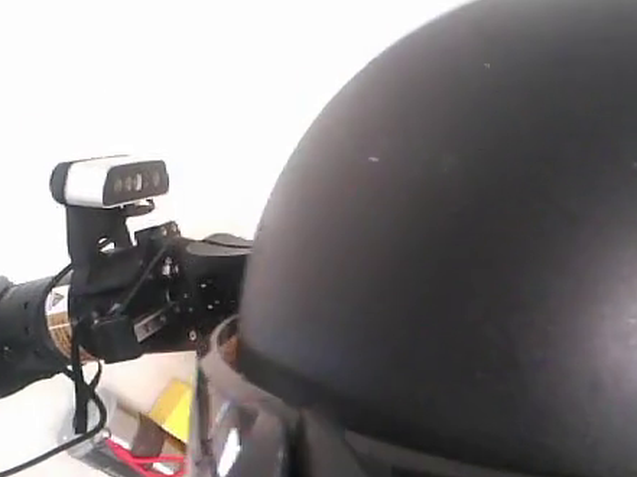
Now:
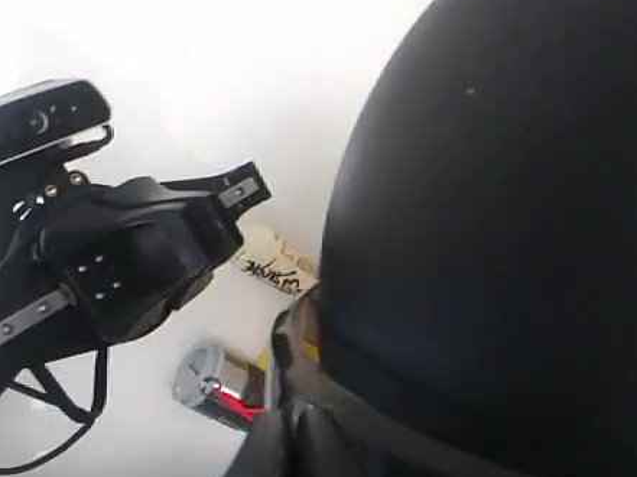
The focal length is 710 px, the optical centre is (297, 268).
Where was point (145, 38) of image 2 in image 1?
[62, 88]
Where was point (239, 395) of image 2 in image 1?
[128, 444]
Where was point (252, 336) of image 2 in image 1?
[144, 386]
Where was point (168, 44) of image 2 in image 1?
[85, 95]
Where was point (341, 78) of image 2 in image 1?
[249, 143]
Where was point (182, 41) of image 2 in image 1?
[99, 94]
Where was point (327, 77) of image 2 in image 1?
[236, 141]
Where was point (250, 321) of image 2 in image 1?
[144, 371]
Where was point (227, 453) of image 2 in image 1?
out of view
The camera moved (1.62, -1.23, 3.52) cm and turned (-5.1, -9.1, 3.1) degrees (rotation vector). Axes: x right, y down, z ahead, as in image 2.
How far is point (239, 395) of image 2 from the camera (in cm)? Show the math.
In image 1: (128, 444)
Lens distortion: small
Corrected for the turn = (128, 444) rotated by (5.1, 9.1, -3.1) degrees = (253, 380)
Disparity in y = 380 - 395 = -15 px
Pixels from centre = 380 - 268 = 112 px
Depth = (focal length · move down - pixels from centre · move ahead) / disparity = (710 · (-1.23) - 112 · 3.52) / (-15) = (-873.3 - 394.24) / (-15) = -1267.54 / (-15) = 84.5 cm
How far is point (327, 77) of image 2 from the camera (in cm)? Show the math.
In image 1: (236, 141)
Lens distortion: small
Corrected for the turn = (236, 141) rotated by (5.1, 9.1, -3.1) degrees = (340, 75)
Disparity in x = 340 - 327 = 13 px
Pixels from centre = 340 - 297 = 43 px
Depth = (focal length · move right - pixels from centre · move ahead) / disparity = (710 · 1.62 - 43 · 3.52) / 13 = (1150.2 - 151.36) / 13 = 998.84 / 13 = 76.8 cm
